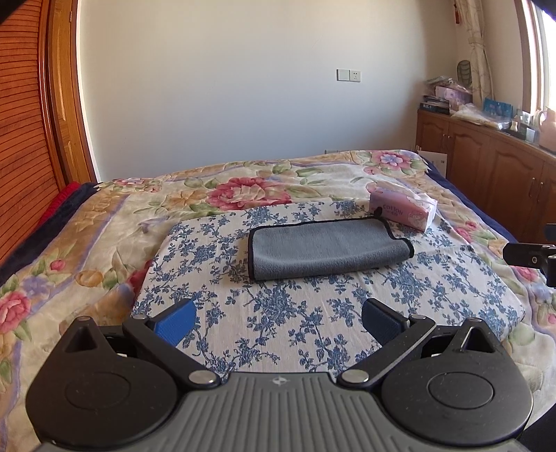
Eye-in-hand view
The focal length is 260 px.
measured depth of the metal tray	not found
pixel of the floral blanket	87,226
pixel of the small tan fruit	not found
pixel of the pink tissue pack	403,209
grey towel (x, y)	327,249
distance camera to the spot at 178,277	41.0 cm
